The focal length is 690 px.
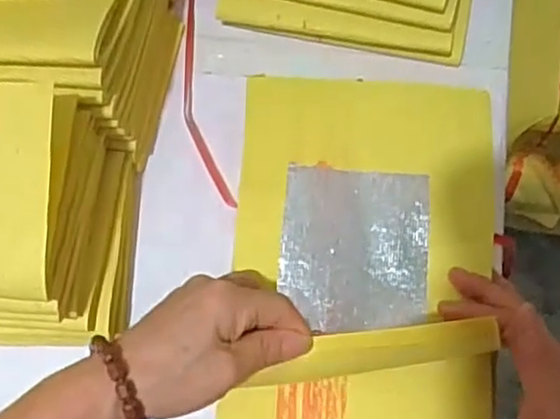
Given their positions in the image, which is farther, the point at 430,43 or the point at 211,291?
the point at 430,43

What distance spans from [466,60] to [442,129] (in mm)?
77

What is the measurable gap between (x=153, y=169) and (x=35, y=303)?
0.448ft

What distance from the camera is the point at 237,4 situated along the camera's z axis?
1.550 feet

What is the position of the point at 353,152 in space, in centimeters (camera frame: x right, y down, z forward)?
(4.7, -3.6, 44.1)

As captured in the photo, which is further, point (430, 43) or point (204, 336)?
point (430, 43)

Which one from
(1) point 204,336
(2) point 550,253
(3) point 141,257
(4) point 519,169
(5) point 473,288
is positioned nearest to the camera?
(1) point 204,336

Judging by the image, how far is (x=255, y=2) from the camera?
1.541ft

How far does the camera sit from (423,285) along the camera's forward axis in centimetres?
41.9

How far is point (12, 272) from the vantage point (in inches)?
13.76

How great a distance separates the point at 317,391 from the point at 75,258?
0.521 ft

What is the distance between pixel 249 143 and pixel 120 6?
112mm

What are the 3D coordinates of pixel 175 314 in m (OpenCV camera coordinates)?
(-0.052, 0.053, 0.343)

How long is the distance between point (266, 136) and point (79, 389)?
20.1 centimetres

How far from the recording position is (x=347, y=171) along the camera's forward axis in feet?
1.43

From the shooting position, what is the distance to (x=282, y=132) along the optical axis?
44.6 centimetres

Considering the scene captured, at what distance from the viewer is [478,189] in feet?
1.41

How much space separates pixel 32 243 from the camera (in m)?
0.35

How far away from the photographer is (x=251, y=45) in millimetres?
503

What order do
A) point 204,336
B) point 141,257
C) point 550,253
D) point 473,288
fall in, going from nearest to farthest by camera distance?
1. point 204,336
2. point 473,288
3. point 141,257
4. point 550,253

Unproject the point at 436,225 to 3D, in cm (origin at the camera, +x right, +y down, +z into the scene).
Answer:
(9.7, 1.0, 42.7)

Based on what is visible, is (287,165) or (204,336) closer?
(204,336)

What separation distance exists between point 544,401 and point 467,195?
133mm
